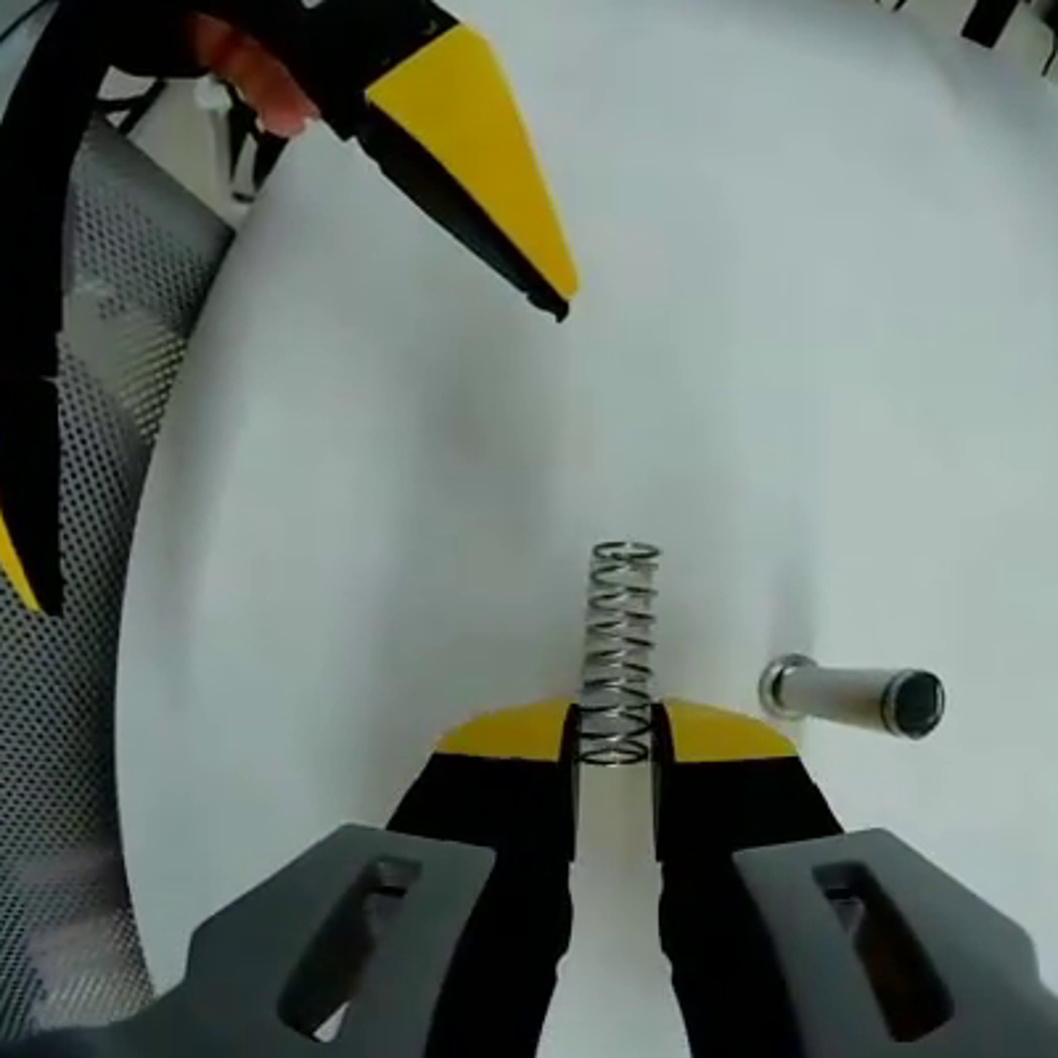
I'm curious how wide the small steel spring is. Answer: About 15 mm, judging by the image.
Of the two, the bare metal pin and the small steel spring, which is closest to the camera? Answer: It looks like the bare metal pin is nearer.
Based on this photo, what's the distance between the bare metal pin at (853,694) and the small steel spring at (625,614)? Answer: I'd say 52 mm.
